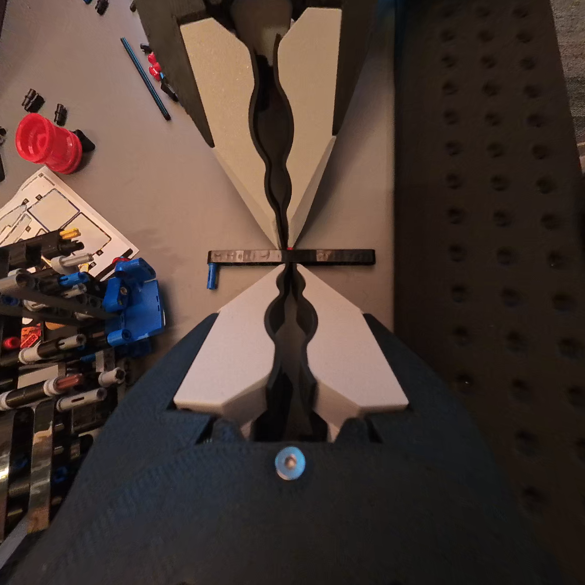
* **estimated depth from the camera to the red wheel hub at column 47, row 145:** 6.2 inches
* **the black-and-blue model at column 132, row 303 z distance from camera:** 5.7 inches
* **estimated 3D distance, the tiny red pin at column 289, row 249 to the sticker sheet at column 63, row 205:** 6.5 inches
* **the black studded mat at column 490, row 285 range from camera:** 4.9 inches
